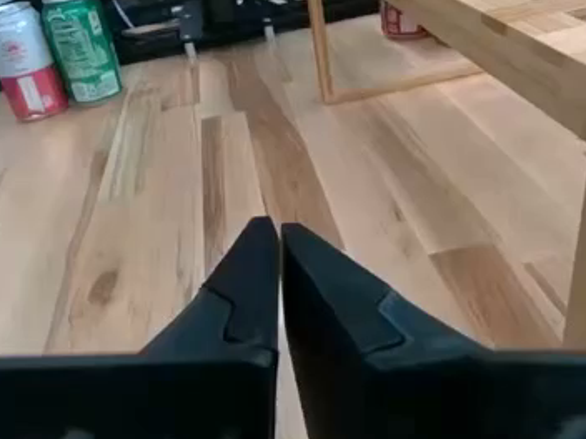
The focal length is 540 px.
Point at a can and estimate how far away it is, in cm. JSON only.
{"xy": [12, 32], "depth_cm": 56.8}
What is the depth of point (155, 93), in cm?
61.8
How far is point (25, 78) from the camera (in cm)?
58.7
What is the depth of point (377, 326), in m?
0.064
